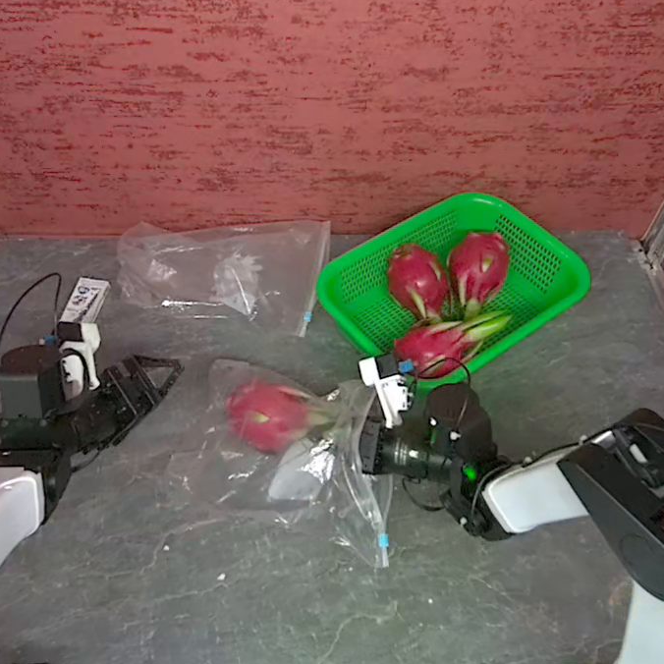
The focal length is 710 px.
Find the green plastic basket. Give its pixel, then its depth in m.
(546, 275), 1.127 m
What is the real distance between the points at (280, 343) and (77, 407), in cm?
41.6
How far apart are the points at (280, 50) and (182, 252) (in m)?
0.389
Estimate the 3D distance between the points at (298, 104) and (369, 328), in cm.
35.5
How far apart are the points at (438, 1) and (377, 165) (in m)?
0.274
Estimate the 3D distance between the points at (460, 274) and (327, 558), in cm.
48.1
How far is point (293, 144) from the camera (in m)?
1.106
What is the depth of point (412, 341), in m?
0.987
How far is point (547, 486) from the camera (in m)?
0.636
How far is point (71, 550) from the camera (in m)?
0.892
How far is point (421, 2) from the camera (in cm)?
92.7
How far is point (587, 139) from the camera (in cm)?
110.2
